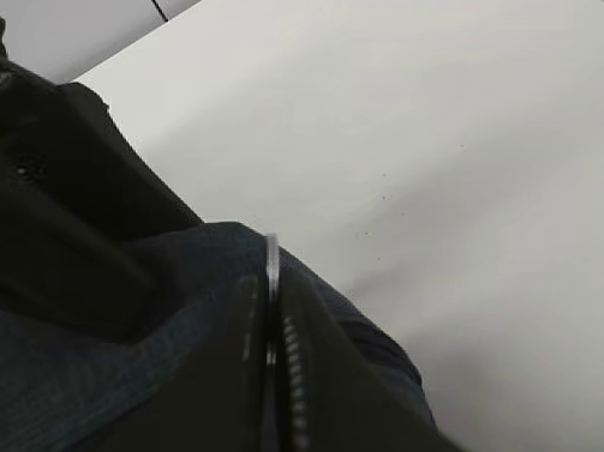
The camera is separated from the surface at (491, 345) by 31.2 centimeters.
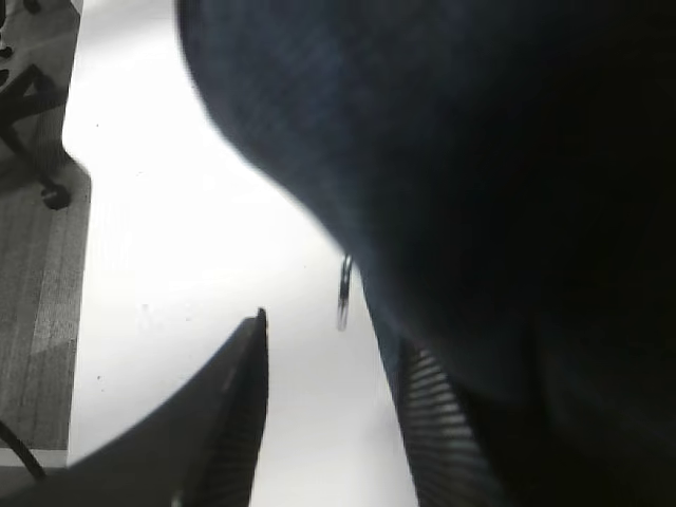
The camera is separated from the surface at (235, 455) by 8.3 centimeters.
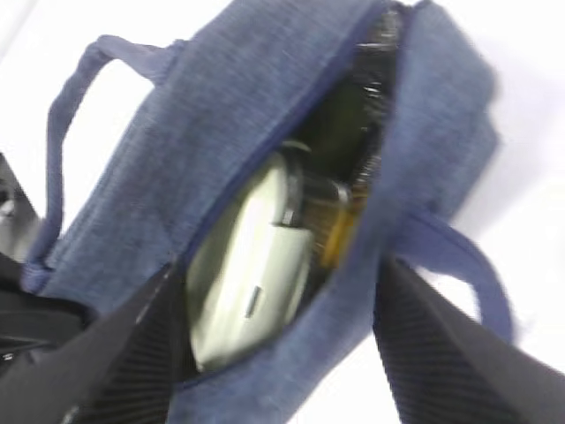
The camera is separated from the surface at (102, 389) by 6.6 centimeters.
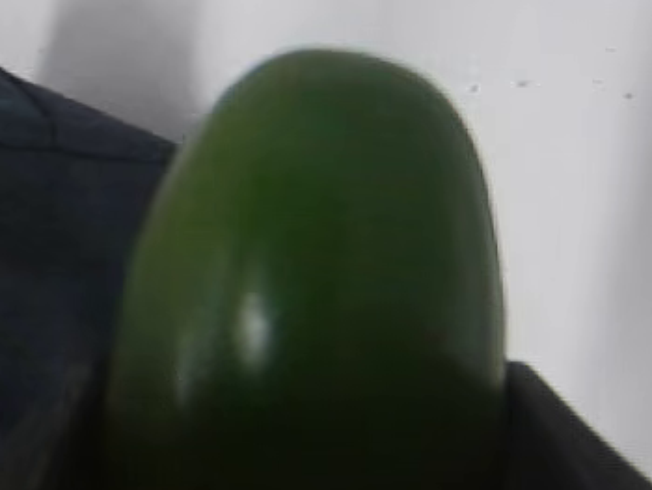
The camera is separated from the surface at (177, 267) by 8.7 centimeters.
